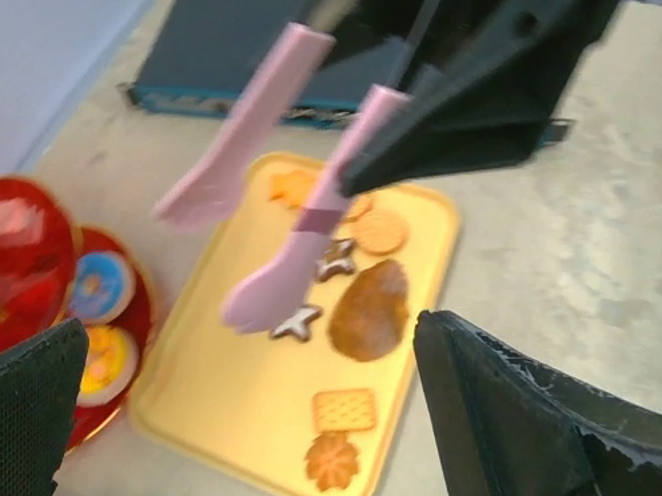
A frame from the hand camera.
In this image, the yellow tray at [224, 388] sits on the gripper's left.
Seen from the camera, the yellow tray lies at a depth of 49.8 centimeters.
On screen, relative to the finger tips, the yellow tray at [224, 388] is lower.
